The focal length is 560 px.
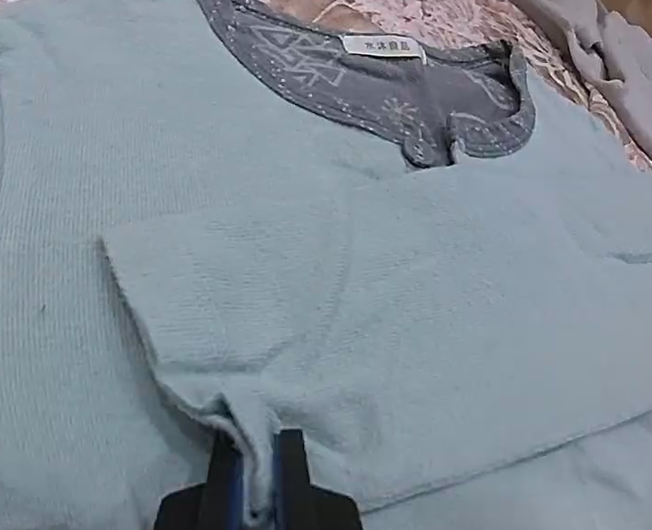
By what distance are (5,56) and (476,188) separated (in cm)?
16.7

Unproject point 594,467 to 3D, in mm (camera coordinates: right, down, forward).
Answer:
(87, 61, 155)

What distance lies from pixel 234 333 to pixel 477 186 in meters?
0.112

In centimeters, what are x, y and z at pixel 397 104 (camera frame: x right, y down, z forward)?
(2.9, -6.3, 21.2)

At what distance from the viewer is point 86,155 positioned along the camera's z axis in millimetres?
145

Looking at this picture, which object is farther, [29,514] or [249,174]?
[249,174]

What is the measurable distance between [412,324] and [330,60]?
0.375 feet

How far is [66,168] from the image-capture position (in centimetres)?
14.0

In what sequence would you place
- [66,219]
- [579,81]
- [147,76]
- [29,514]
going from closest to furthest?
[29,514] → [66,219] → [147,76] → [579,81]

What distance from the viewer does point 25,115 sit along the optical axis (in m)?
0.144

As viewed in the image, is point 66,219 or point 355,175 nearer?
point 66,219

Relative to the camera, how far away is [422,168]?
19.8cm

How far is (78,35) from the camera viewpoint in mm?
166

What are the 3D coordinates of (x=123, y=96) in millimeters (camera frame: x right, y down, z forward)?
(-61, -53, 160)

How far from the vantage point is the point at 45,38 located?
0.160 meters

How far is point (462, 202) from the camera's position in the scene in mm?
189

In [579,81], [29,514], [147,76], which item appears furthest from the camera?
[579,81]

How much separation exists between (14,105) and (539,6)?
0.406m

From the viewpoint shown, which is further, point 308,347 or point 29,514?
point 308,347

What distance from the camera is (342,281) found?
150 mm

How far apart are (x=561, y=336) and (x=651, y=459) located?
0.060 meters

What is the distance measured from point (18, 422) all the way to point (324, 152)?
4.82 inches

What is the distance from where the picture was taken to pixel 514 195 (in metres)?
0.205
